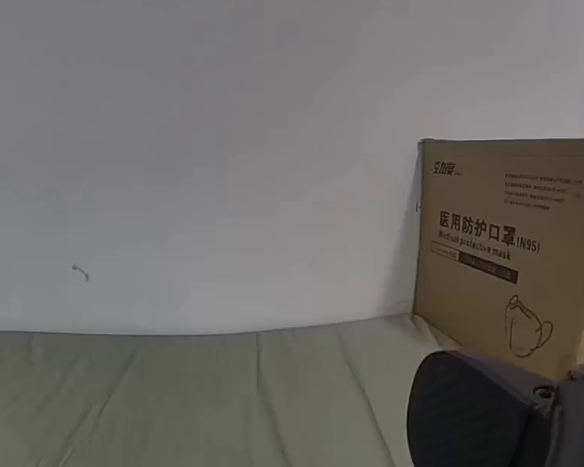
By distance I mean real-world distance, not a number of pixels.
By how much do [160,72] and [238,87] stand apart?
0.199 m

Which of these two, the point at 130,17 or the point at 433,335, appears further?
the point at 433,335

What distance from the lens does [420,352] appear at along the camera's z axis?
1.022 meters

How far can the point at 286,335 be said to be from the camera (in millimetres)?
1113

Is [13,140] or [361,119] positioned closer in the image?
[13,140]

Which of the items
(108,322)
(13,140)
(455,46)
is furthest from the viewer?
(455,46)

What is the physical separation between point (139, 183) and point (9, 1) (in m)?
0.589

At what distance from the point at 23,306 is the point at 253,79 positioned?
84.1cm

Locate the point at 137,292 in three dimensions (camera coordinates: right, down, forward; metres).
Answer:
(-0.382, 0.158, 1.038)

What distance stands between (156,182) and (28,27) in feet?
1.701

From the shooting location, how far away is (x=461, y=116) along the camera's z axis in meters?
1.247

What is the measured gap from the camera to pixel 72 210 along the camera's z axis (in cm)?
95.0

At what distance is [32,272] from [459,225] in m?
1.095

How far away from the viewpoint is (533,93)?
132.2cm

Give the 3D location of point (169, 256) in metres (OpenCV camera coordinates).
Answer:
(-0.301, 0.061, 1.048)

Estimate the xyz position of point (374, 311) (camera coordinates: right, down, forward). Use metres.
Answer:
(0.246, 0.230, 1.267)

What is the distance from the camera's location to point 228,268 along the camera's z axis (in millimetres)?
1101

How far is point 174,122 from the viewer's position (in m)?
0.989

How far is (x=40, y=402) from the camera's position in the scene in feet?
2.228

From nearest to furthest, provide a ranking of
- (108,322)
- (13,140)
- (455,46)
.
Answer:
(13,140), (108,322), (455,46)

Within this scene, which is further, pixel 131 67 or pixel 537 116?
pixel 537 116

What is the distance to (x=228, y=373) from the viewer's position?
0.902 m

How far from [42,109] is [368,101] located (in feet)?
2.807
